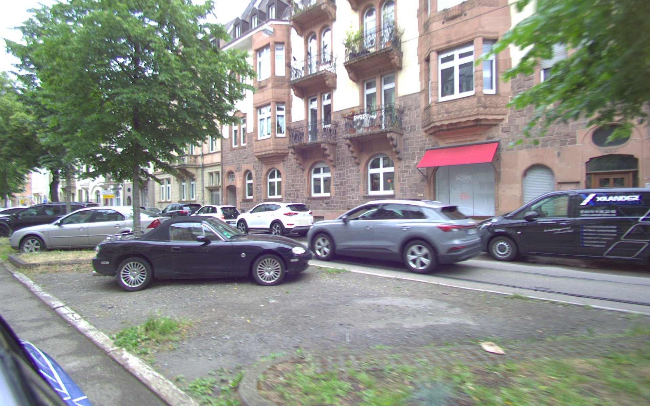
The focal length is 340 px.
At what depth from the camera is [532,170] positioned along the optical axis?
12694 mm

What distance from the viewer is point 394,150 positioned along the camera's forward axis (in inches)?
616

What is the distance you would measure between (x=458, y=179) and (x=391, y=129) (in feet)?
12.0

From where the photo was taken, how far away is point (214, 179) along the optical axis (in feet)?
87.3

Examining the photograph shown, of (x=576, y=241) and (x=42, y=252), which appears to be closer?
(x=576, y=241)

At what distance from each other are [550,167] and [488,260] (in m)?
8.08

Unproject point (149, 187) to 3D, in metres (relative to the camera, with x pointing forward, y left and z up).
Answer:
(33.97, 17.10, 1.36)

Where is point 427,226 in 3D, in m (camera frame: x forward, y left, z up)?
(7.17, -2.27, -0.51)

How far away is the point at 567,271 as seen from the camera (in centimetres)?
765

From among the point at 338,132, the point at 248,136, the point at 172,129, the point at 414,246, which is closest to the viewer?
the point at 414,246

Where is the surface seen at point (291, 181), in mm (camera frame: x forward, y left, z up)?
(20807, 1764, 1246)

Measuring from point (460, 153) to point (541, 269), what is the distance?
22.8 ft

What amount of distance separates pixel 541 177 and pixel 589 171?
1.40 meters

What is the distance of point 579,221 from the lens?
25.3ft

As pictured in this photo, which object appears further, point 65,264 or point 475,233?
point 65,264

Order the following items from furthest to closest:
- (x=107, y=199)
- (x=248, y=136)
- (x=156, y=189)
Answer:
(x=107, y=199), (x=156, y=189), (x=248, y=136)

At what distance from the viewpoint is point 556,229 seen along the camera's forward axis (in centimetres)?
805

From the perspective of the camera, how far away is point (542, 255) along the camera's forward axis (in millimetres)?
8433

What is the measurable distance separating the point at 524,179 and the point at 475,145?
84.9 inches

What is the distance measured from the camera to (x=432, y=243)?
23.7 ft

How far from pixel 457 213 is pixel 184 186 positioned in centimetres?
2719

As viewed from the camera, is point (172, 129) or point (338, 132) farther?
point (338, 132)

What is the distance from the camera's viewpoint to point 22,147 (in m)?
18.6
